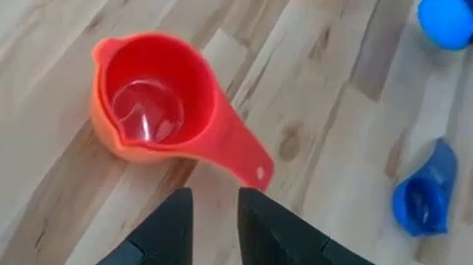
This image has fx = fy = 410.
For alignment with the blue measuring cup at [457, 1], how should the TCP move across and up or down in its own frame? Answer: 260mm right, then 46mm up
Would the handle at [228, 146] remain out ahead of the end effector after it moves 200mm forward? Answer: no
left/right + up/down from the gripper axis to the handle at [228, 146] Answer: 20mm right, then 44mm down
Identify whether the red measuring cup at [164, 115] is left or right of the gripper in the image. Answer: left
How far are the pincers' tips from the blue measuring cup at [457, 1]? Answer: ~417mm
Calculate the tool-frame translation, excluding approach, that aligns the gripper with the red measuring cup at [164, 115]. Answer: 25mm left, then 35mm down
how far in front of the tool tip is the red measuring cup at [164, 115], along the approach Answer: ~201mm
